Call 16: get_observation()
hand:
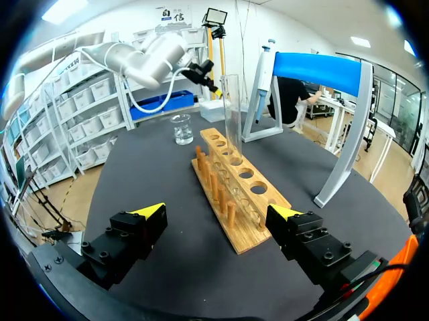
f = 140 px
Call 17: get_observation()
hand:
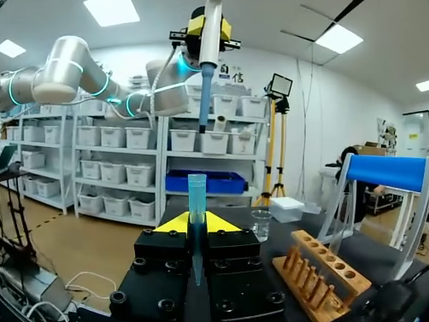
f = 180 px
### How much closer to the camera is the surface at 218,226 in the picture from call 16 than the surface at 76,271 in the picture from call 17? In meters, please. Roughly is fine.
0.70 m

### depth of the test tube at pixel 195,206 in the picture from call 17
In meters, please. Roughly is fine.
0.10 m

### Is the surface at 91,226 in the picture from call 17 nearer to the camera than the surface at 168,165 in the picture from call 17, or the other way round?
The surface at 91,226 in the picture from call 17

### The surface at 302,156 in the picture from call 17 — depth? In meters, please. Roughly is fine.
2.61 m

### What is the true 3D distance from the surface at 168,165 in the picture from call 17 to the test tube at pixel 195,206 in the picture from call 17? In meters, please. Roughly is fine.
2.39 m

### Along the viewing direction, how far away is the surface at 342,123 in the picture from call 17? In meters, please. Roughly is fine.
2.68 m

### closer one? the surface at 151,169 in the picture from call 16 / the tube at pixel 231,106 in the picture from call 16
The tube at pixel 231,106 in the picture from call 16

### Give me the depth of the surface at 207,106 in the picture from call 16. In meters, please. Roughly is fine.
0.55 m

